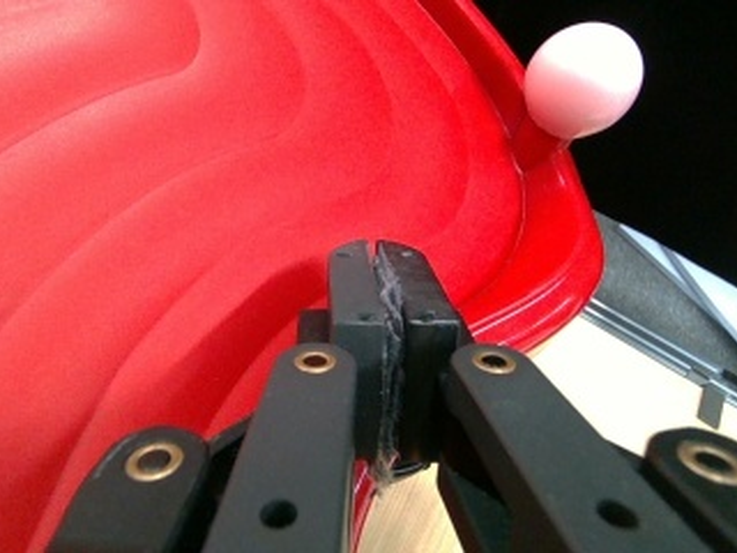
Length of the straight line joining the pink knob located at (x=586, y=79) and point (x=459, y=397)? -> 12 cm
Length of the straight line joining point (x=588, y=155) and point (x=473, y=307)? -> 132 cm
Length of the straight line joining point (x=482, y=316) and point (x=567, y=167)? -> 7 cm
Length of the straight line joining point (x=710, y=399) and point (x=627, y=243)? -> 119 cm
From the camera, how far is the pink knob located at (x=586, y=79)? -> 15 cm
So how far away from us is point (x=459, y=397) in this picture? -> 7 cm
